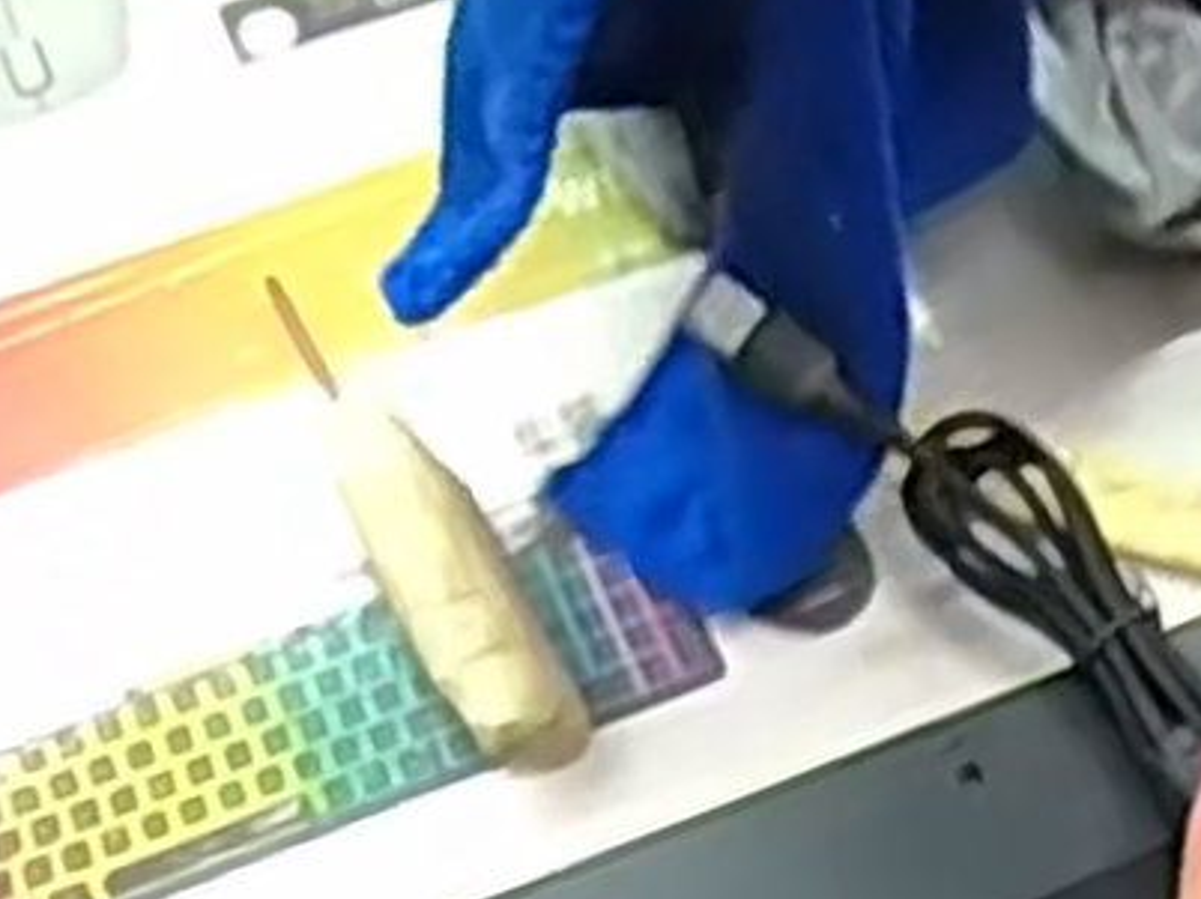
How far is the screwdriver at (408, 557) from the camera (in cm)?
49.2
